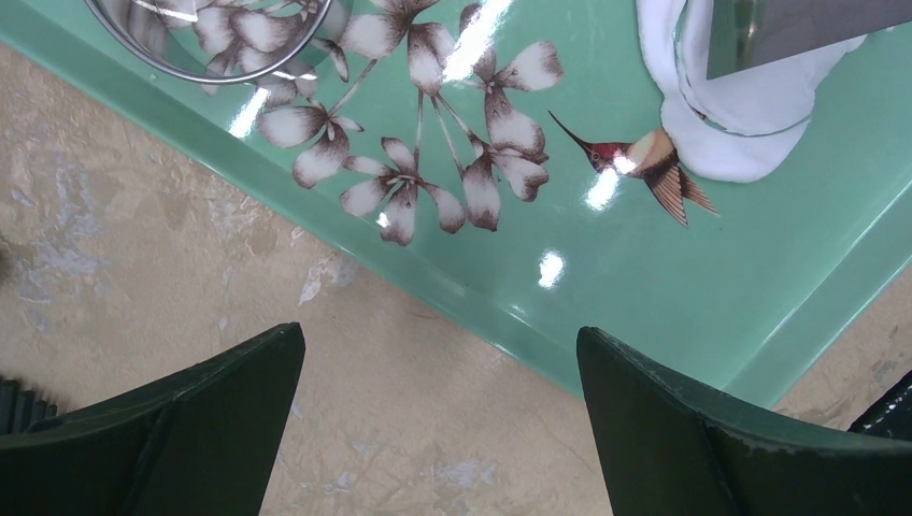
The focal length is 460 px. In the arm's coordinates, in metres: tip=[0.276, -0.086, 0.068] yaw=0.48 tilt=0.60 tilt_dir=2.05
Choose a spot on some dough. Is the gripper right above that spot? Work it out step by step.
Dough: at (743, 129)
Where the gripper would land: (443, 290)
Error right in the picture ≈ 0.121 m
Error up in the picture ≈ 0.069 m
Picture right, in the arm's axes = (cos(yaw), sin(yaw)) = (cos(0.48), sin(0.48)) = (0.887, 0.462)
Picture up, in the arm's axes = (-sin(yaw), cos(yaw)) = (-0.462, 0.887)
Move = error right · picture right + error up · picture up = 0.121 · (0.887, 0.462) + 0.069 · (-0.462, 0.887) = (0.075, 0.117) m
Target = tip + move = (0.276, -0.086) + (0.075, 0.117) = (0.351, 0.031) m
Distance to move = √(0.075² + 0.117²) = 0.139 m
Lined up (within 0.02 m)? 0.139 ≥ 0.02, so no
